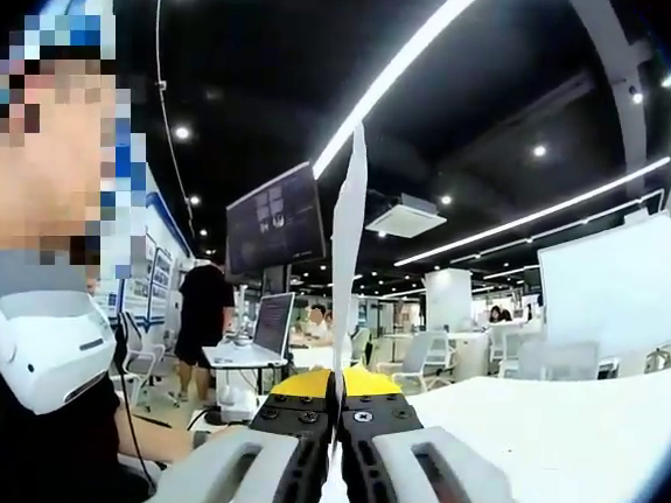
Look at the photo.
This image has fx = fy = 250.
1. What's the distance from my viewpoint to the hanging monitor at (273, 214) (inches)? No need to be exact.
37 inches.
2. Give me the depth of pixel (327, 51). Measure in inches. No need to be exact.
It's about 60 inches away.
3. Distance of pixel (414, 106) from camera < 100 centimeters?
No
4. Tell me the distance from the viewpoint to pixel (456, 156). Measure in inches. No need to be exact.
It's about 100 inches away.
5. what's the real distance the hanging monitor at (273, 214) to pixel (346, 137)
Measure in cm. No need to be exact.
That's roughly 140 centimeters.
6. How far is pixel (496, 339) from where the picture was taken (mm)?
I'd estimate 2833 millimeters.
